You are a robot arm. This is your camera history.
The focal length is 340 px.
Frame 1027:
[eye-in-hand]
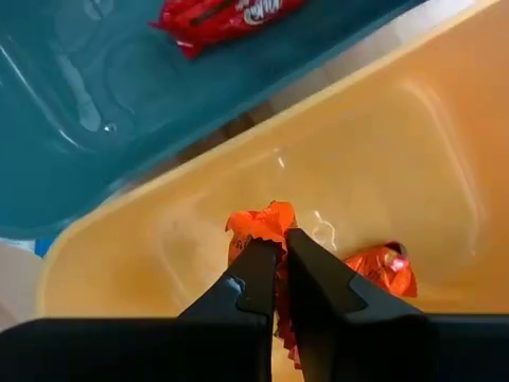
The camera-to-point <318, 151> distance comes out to 18.2 cm.
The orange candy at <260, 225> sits 10.0 cm from the camera.
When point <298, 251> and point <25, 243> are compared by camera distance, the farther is point <25, 243>.
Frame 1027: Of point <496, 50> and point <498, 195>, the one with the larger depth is point <498, 195>.
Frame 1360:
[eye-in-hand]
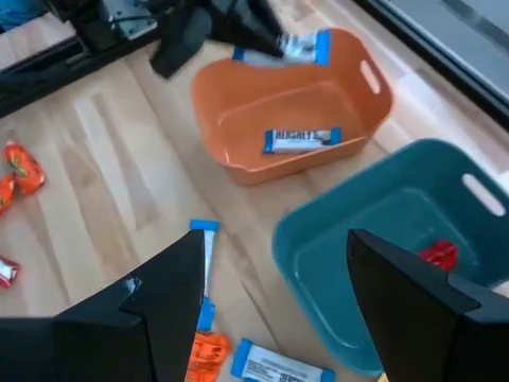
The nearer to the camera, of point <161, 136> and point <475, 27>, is point <161, 136>.
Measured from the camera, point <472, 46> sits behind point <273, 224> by 117.4 cm.
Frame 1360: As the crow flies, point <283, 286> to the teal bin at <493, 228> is 21.0 cm.
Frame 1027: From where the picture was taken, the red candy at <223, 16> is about 15.2 cm away.
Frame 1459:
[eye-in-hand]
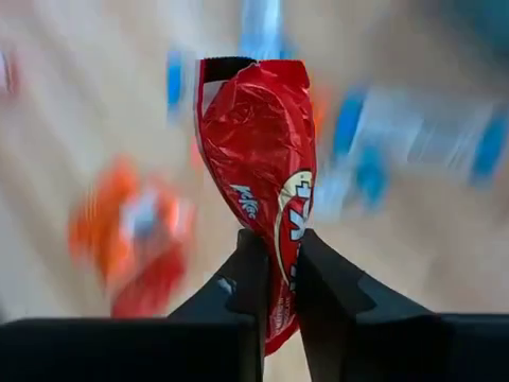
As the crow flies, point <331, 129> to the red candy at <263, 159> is 15.2 cm.
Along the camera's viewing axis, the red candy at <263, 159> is 8.9 cm out.
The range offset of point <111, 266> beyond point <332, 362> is 17.5 cm.
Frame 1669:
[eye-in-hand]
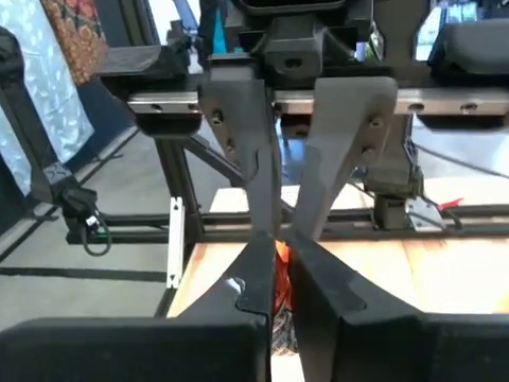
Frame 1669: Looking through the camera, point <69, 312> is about 167.1 cm away.
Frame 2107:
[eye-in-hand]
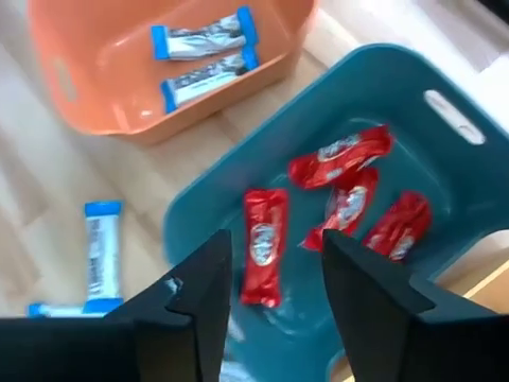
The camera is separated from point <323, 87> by 22.6 cm.
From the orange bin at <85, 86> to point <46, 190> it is 10.7 cm.
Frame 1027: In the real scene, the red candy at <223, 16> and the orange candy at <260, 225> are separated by 10.3 cm, point to point.
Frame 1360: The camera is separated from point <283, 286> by 36.2 cm.
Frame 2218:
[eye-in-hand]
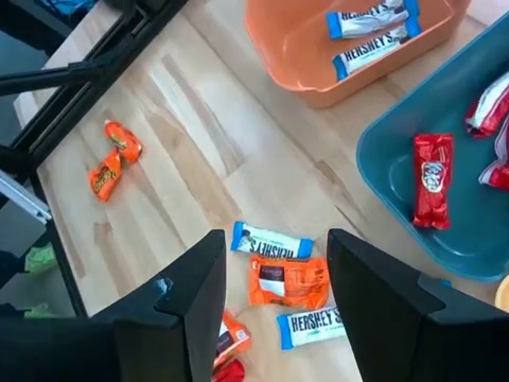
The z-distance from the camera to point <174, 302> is 6.1 cm.
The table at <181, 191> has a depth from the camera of 45.7 cm.
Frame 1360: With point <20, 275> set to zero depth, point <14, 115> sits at 11.0 cm.
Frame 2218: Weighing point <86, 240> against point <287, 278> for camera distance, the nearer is point <287, 278>.
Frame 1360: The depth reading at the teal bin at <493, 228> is 32.2 cm.
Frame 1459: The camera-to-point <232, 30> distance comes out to 24.8 cm.
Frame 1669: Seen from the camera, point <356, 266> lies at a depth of 56.1 cm.
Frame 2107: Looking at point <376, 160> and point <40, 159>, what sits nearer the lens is point <376, 160>.
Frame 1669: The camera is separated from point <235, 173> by 58.7 cm.
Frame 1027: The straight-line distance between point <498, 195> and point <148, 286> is 18.3 cm.
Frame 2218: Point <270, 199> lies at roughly 39.8 cm from the camera.
